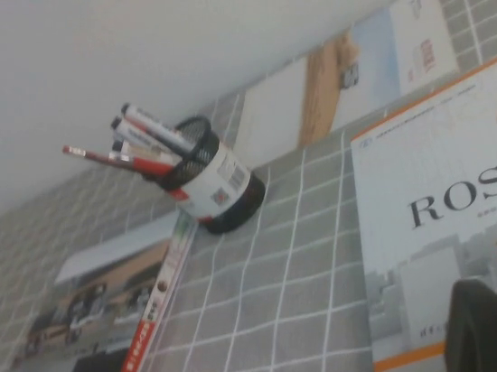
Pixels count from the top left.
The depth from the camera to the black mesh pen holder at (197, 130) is 55.3 centimetres.
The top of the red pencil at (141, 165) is 16.2 centimetres above the table.
